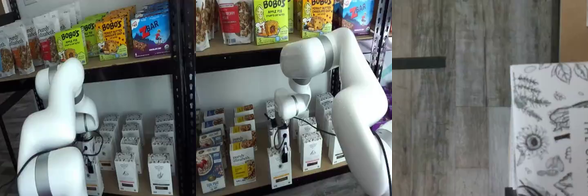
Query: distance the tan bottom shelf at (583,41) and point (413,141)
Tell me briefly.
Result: Estimated: 29.5 centimeters.
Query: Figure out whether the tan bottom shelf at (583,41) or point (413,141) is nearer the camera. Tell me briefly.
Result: I'd say the tan bottom shelf at (583,41).
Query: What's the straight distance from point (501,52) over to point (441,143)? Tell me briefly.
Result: Straight line: 17.4 centimeters.
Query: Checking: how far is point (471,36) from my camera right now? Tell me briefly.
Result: About 39.7 centimeters.
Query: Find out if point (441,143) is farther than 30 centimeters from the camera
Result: Yes.
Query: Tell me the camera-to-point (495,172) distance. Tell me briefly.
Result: That's 38.6 centimeters.
